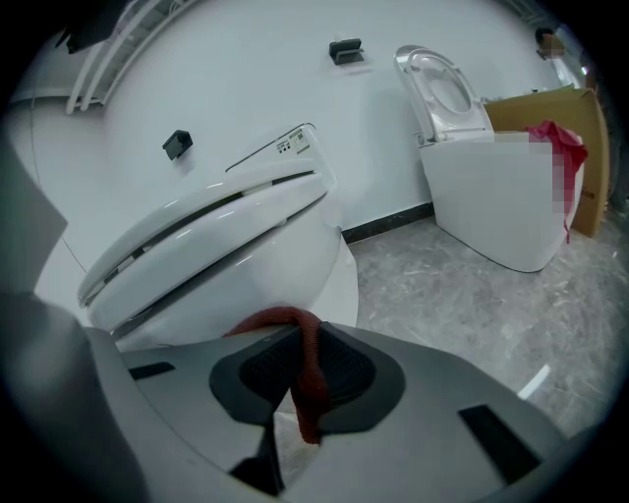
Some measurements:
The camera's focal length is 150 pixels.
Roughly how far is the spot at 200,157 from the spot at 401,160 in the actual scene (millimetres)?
1214

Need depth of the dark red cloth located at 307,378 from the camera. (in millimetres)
92

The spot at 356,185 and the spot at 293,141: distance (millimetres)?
468

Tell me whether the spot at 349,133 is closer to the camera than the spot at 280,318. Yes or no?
No

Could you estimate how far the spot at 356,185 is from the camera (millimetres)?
777

